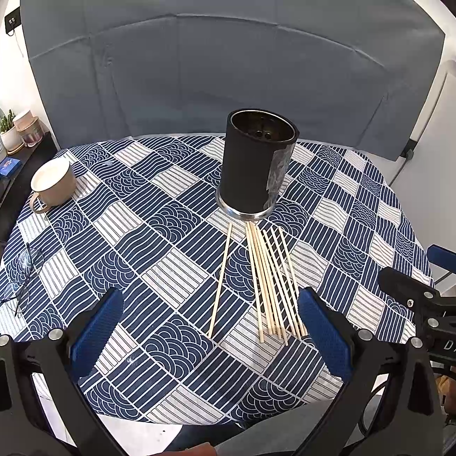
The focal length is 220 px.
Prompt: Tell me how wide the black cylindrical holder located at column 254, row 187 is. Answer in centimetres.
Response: ~9.7 cm.

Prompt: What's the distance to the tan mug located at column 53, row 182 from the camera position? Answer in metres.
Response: ~0.327 m.

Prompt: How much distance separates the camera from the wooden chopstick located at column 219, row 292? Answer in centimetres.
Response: ~30.0 cm.

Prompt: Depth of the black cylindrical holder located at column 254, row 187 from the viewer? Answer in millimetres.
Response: ~318 mm.

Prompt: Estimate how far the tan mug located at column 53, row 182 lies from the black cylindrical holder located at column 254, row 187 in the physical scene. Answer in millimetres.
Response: ~368 mm.

